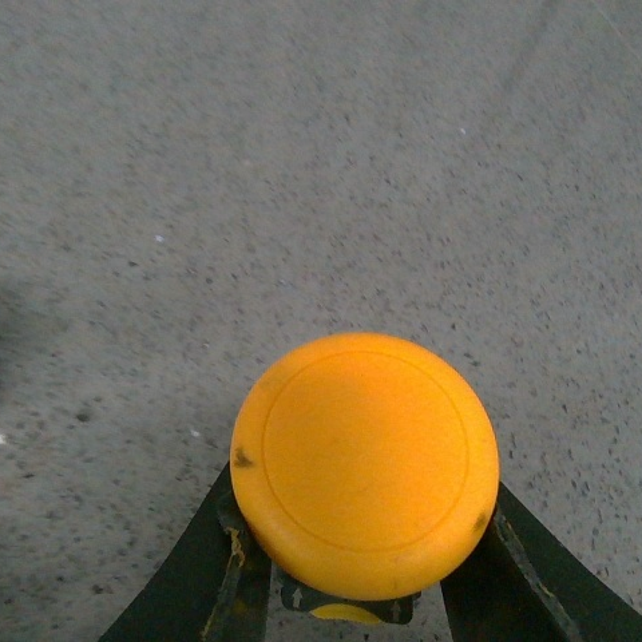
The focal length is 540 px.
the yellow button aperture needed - 3.7cm.
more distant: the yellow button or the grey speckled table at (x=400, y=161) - The grey speckled table.
